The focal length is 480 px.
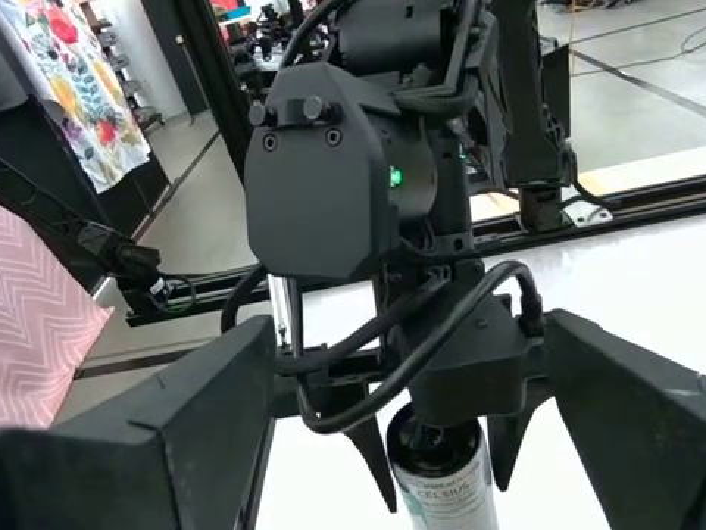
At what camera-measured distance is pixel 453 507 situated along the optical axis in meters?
0.261

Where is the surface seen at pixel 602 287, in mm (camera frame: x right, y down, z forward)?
(295, 27, 562)

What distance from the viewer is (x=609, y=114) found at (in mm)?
3110

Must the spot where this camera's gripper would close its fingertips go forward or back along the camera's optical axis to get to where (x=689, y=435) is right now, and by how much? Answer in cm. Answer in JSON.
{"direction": "back", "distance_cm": 4.1}

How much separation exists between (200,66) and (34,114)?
2810mm

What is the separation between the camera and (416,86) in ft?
0.659

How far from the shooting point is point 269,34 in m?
2.758

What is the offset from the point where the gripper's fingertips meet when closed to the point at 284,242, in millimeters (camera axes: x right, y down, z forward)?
(-37, -27, 63)

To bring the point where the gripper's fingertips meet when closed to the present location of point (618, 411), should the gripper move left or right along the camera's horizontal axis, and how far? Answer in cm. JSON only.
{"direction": "right", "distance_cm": 3.3}

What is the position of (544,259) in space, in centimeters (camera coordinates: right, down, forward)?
(25.6, -0.7, 63.7)

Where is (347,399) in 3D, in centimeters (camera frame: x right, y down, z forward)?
(-0.2, 6.5, 23.5)

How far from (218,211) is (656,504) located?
3.487 m

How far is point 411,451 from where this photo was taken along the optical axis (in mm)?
252

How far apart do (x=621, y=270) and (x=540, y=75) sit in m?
0.255

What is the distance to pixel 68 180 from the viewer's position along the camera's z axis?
2895 millimetres

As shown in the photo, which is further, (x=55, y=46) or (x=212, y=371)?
(x=55, y=46)

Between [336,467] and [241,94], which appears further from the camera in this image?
[241,94]

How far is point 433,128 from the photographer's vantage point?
0.642ft

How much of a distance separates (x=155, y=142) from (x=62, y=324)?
10.263 ft

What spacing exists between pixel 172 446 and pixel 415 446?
0.213 metres

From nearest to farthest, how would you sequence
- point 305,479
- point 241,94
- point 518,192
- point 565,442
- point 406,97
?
point 406,97
point 565,442
point 305,479
point 241,94
point 518,192

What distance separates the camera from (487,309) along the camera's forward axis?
207 mm

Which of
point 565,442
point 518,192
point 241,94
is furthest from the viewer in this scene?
point 518,192

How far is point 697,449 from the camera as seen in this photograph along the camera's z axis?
6.6 centimetres

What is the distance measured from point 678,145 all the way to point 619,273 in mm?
2526

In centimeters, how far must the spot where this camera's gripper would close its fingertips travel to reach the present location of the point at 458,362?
8.4

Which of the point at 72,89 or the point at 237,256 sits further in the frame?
the point at 72,89
